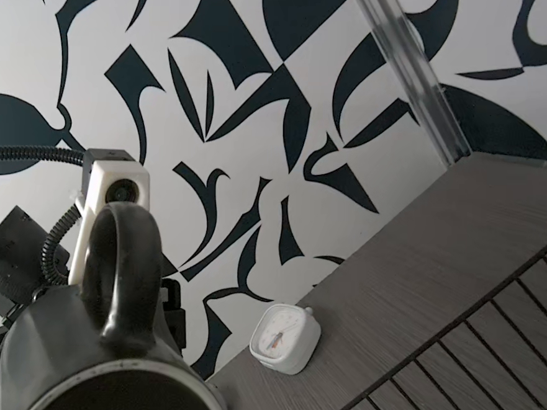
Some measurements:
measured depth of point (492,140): 0.78 meters
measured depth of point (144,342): 0.13 meters
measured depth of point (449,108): 0.81 meters
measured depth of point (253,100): 0.71 meters
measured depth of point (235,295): 0.77 meters
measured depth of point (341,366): 0.59 meters
